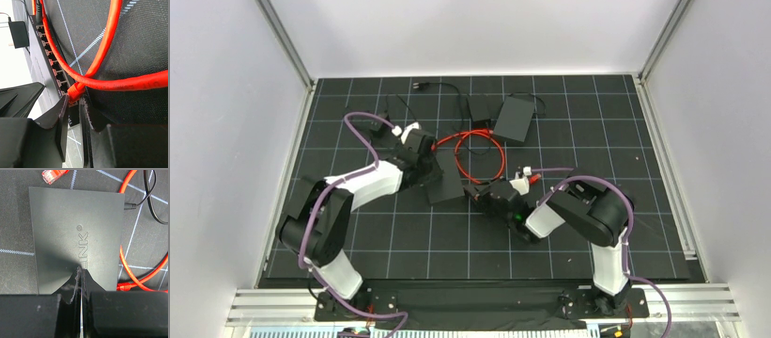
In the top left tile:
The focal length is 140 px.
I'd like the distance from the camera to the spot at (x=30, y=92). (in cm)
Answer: The depth is 20.1 centimetres.
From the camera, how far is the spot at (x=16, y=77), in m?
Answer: I'd estimate 0.654 metres.
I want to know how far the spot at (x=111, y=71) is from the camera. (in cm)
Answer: 10.1 centimetres or so.
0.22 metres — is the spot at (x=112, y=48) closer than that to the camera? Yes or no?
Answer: yes
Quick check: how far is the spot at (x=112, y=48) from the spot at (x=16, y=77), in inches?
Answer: roughly 25.8 inches
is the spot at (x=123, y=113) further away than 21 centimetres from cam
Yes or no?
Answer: no
